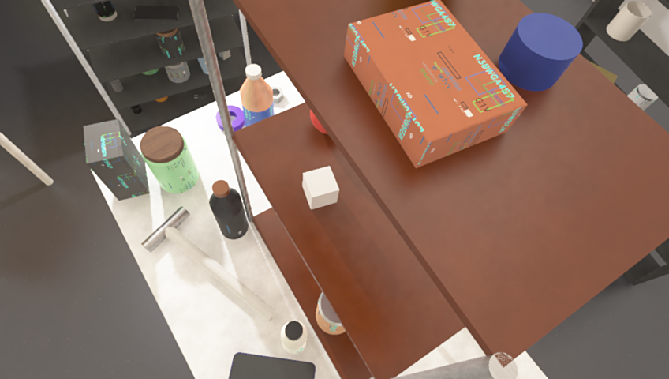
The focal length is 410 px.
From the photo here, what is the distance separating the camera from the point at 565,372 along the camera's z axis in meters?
1.452

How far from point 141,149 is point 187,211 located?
0.521 ft

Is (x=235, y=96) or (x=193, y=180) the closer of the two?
(x=193, y=180)

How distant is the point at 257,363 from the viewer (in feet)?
2.505

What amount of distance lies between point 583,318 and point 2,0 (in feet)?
9.918

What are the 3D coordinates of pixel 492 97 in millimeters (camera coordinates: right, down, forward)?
(90, -52, 233)

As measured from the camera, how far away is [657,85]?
1300mm

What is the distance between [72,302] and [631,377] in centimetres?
199.7

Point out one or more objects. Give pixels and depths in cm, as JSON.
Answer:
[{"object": "bottle", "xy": [256, 96], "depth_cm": 84.5}, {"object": "cap", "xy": [540, 51], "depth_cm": 25.2}, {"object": "box", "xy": [431, 80], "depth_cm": 23.5}]

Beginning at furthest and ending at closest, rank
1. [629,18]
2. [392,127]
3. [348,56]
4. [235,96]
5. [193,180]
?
[629,18]
[235,96]
[193,180]
[348,56]
[392,127]

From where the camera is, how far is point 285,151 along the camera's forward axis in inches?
24.00

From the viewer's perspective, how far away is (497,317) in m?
0.203

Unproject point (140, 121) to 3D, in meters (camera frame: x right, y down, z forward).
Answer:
(-0.845, -0.294, 1.782)

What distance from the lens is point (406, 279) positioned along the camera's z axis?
1.756 ft

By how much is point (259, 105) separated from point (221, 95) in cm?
33.3

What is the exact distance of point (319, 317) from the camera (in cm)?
74.3

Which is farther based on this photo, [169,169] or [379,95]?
[169,169]

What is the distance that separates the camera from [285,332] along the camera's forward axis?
2.172ft
